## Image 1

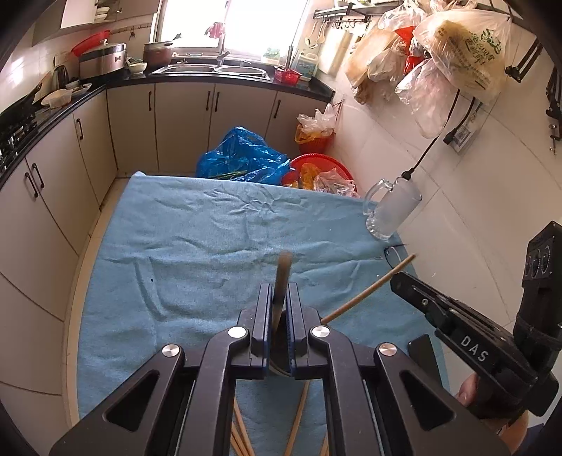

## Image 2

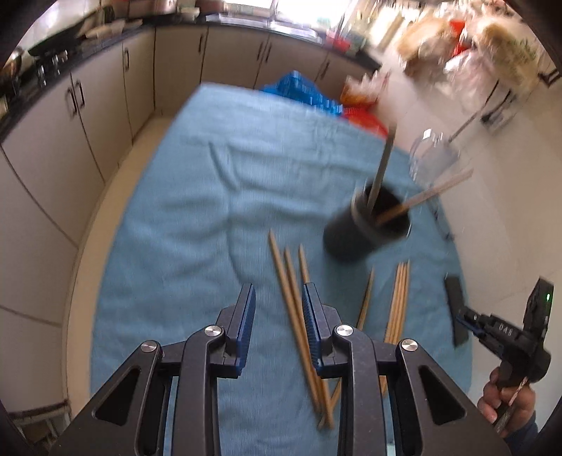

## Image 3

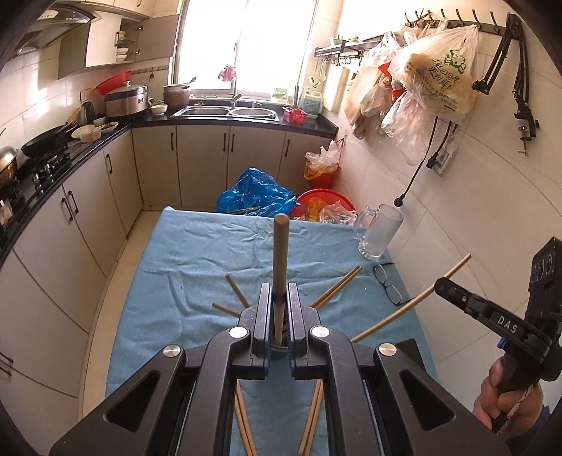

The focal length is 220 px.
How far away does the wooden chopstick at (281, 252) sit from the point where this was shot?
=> about 4.3 inches
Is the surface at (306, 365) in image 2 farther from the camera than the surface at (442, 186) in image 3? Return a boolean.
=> false
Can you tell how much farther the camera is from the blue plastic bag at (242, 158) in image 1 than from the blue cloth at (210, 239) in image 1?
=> about 15.4 inches
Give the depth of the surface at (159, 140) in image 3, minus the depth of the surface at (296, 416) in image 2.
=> 40.6 inches
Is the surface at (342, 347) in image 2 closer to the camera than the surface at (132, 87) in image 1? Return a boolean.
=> true
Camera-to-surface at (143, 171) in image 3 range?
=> about 53.3 inches
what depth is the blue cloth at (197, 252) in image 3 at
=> about 19.6 inches
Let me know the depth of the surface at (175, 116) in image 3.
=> about 47.0 inches
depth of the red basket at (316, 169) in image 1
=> about 36.0 inches
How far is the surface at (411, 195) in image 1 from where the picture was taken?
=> about 16.2 inches
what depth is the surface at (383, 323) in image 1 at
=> about 14.2 inches
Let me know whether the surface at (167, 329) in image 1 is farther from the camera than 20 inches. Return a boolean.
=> false
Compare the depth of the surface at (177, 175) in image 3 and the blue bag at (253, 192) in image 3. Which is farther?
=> the surface at (177, 175) in image 3
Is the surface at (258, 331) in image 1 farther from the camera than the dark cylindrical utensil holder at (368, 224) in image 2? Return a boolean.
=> false
